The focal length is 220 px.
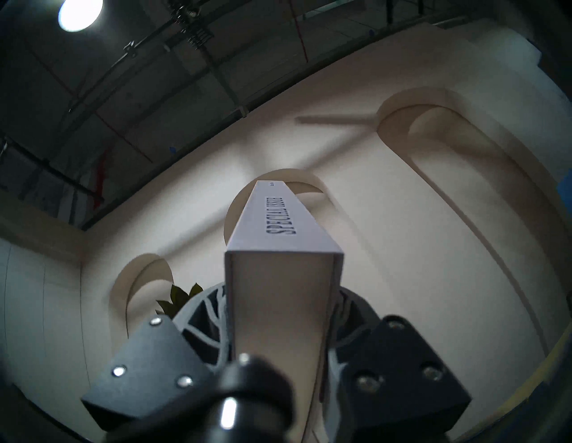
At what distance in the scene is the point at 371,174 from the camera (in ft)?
4.43

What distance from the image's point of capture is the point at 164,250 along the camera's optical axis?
1688mm

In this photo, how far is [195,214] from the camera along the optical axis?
173.0 centimetres

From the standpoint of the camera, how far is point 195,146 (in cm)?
214.0

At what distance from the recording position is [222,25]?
8.937 feet

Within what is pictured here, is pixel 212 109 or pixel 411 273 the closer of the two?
pixel 411 273

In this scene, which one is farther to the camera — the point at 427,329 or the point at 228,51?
the point at 228,51

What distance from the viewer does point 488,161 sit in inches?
50.26

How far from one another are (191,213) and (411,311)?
1654 mm

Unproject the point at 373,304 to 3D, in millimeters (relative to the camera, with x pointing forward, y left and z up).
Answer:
(1209, -539, -486)

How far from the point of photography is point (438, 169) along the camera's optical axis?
139.6cm

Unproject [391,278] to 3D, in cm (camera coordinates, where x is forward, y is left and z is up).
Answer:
(107.7, -57.4, -30.4)

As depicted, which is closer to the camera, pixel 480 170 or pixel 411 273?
pixel 411 273

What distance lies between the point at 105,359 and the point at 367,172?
2476 millimetres

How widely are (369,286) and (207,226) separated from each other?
119.4cm

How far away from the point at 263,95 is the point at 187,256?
1656mm

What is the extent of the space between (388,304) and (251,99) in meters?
2.11

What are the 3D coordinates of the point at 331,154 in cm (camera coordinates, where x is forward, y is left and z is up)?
(152.3, -36.3, 46.7)

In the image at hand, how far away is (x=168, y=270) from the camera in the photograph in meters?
1.82

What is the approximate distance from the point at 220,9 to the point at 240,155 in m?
1.63

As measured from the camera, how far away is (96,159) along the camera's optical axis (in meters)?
3.38

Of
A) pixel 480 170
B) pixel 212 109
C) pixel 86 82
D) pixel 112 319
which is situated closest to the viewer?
pixel 480 170

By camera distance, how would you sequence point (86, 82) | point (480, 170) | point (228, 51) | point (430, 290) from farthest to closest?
point (228, 51), point (86, 82), point (480, 170), point (430, 290)
